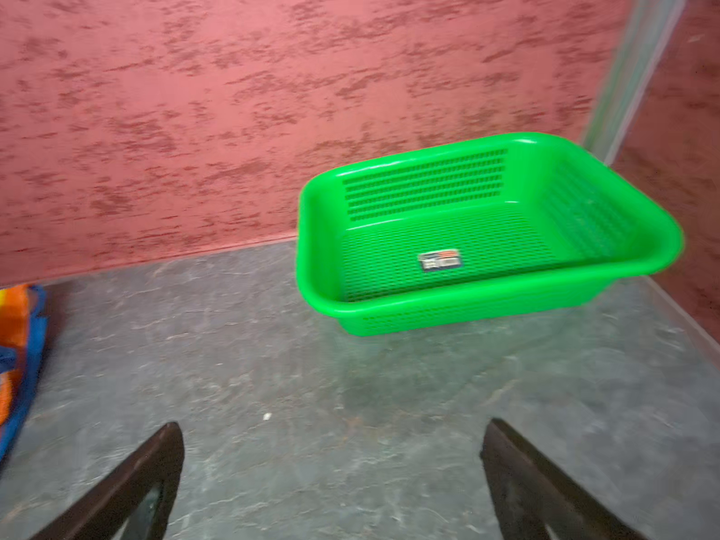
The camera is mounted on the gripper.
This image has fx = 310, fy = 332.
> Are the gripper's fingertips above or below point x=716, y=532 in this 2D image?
above
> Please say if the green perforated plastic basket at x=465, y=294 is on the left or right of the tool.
right
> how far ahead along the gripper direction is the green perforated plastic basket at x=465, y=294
17.7 cm
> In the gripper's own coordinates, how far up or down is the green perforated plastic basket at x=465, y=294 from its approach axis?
down: 6.2 cm
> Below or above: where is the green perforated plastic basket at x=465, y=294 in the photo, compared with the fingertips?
above
